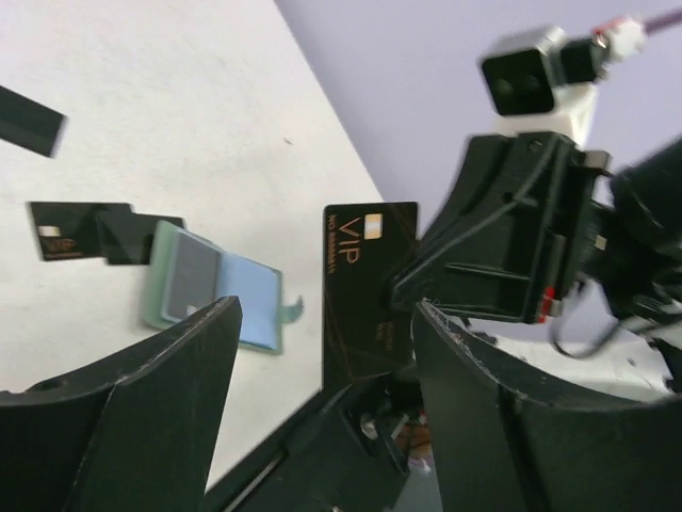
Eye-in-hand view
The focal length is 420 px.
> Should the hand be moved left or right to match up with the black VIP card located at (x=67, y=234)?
left
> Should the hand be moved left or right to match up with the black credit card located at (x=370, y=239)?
right
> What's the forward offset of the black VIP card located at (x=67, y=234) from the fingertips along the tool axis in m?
0.153 m
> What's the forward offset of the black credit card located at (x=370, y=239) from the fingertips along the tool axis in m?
0.044 m
